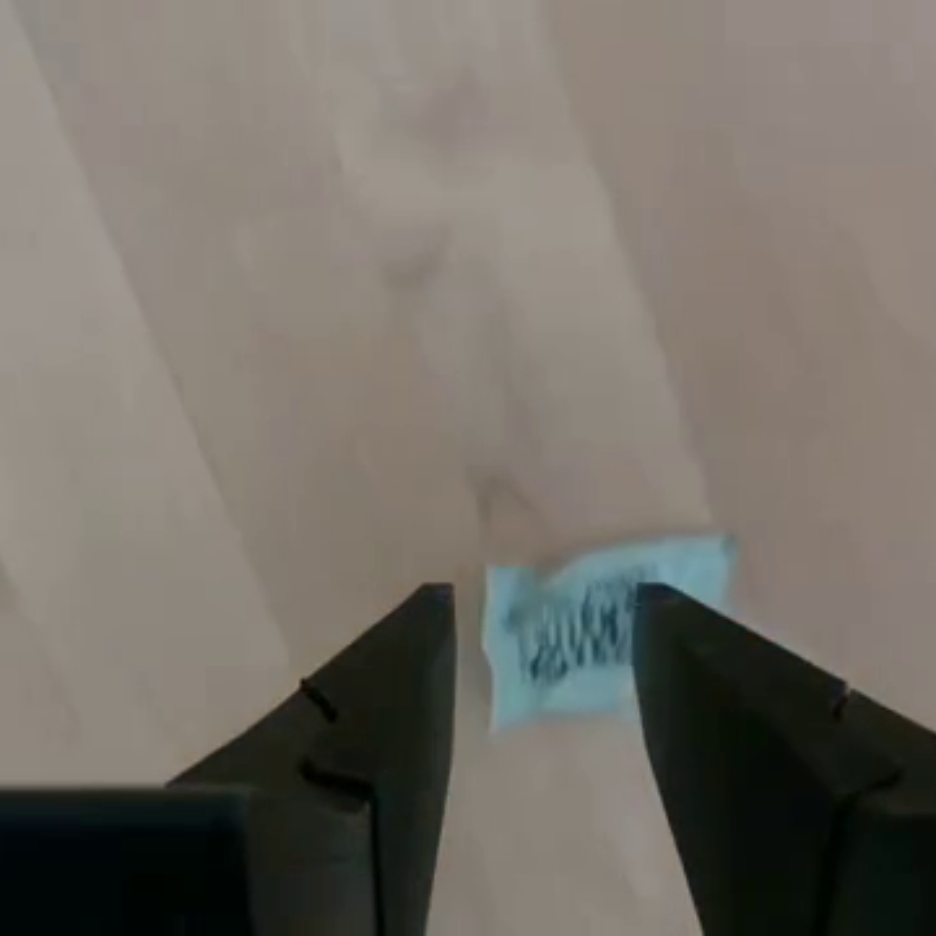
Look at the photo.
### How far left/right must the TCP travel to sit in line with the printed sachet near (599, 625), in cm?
1.8 centimetres right.

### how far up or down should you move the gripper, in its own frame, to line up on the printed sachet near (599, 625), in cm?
3.5 centimetres down.

